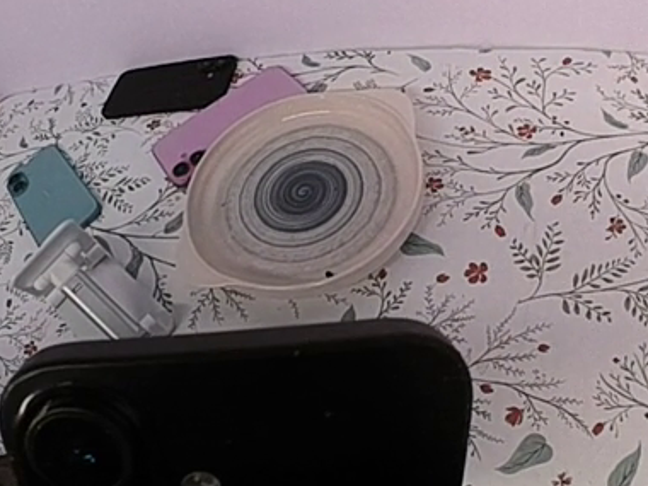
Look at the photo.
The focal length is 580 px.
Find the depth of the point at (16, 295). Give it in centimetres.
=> about 48 cm
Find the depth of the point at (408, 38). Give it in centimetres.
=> about 51 cm
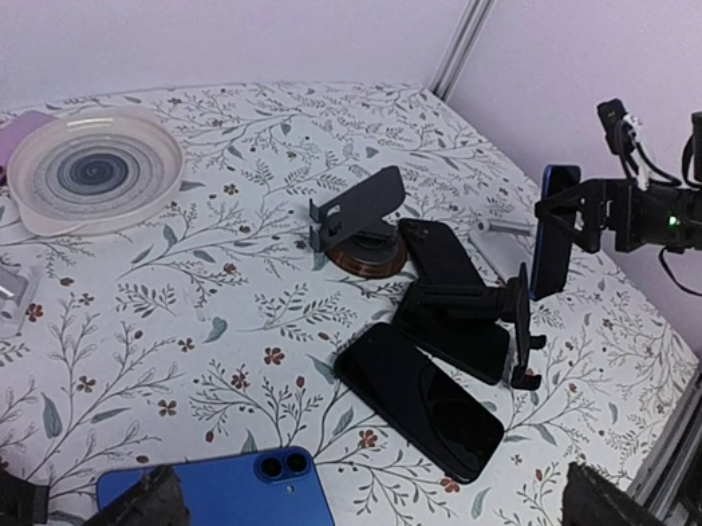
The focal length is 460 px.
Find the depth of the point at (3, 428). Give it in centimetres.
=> about 23 cm
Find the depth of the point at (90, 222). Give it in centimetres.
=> about 34 cm
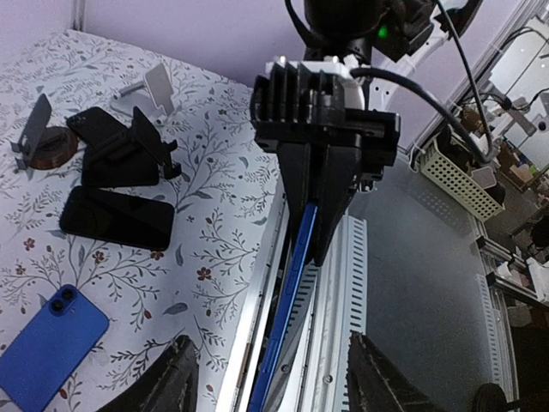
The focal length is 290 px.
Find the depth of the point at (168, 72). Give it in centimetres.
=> about 59 cm
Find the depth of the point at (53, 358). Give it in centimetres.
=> about 21 cm
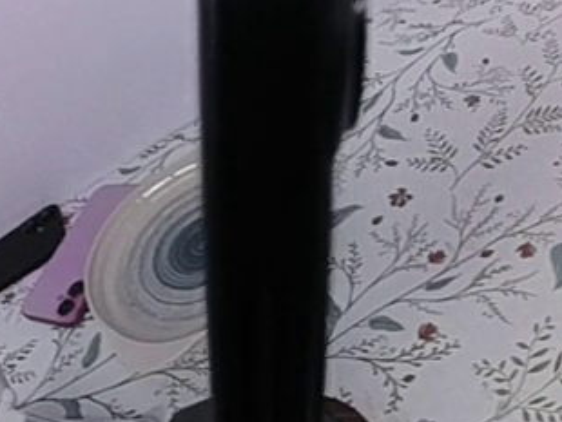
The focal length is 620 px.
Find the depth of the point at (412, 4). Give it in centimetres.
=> about 59 cm
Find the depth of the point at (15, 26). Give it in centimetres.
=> about 48 cm
